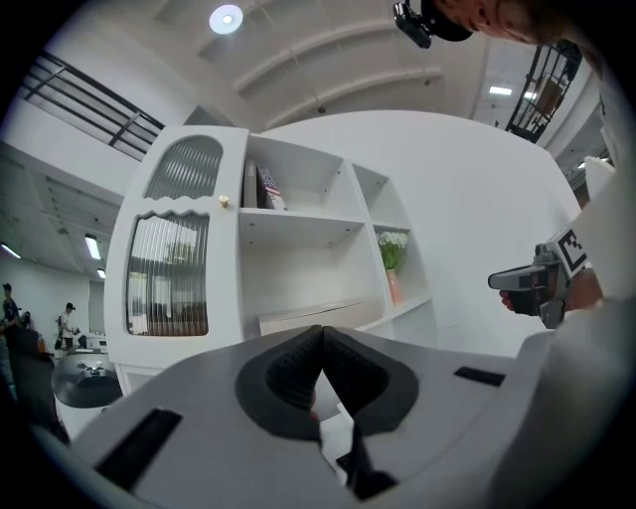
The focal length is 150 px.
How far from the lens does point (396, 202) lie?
2.213 feet

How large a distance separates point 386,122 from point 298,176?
46.63 inches

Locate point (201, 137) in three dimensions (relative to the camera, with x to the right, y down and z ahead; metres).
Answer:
(-0.352, -0.343, 0.309)

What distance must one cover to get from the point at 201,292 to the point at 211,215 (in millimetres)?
159

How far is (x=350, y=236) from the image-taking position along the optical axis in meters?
0.557

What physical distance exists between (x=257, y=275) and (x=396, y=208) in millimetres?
689

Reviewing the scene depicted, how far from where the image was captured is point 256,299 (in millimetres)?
480

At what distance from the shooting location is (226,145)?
33.3cm

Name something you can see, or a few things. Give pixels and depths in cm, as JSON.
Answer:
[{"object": "low slab", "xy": [319, 316], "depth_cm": 31.7}]

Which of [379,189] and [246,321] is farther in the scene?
[379,189]

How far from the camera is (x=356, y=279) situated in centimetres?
53.3

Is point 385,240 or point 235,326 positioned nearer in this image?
point 235,326

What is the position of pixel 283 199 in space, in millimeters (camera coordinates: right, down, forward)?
(-166, -247, 662)

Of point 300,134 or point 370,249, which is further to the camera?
point 300,134

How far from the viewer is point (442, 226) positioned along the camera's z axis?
712 mm

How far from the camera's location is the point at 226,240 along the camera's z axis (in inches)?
10.70

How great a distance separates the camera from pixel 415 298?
1.594 feet

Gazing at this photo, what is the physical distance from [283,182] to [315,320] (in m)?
0.601
